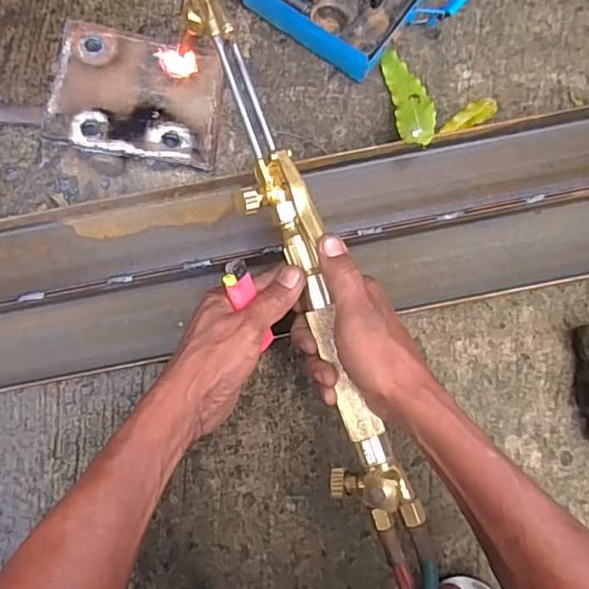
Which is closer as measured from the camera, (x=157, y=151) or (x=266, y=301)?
(x=266, y=301)

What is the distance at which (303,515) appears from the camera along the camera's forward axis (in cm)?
51.6

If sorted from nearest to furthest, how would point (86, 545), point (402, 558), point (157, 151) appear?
point (86, 545), point (402, 558), point (157, 151)

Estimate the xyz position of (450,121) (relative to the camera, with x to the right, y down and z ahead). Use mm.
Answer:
(149, -168, 538)

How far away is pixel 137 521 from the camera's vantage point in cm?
33.2

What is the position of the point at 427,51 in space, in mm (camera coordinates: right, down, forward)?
(131, -242, 549)

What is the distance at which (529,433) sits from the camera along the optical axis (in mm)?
510

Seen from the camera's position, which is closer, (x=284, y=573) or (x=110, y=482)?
(x=110, y=482)

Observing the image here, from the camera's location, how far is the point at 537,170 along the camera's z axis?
1.718 feet

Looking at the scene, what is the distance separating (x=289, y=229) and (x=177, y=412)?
0.161 metres

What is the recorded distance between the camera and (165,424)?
35.6 centimetres

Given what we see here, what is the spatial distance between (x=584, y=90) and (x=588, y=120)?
0.056 m

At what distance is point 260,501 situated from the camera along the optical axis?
517mm

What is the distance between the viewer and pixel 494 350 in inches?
20.21

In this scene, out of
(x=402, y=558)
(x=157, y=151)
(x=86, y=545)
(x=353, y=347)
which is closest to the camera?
(x=86, y=545)

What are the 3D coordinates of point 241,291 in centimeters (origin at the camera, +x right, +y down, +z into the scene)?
(-3.9, -0.3, 39.6)

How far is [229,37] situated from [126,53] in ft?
0.441

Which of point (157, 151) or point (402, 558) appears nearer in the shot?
point (402, 558)

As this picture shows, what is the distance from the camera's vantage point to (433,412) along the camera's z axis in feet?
1.220

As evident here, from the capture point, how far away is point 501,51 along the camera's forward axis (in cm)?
54.5

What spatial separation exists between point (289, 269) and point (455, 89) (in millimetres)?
273

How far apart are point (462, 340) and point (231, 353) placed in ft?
0.792

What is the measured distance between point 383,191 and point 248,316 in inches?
8.33
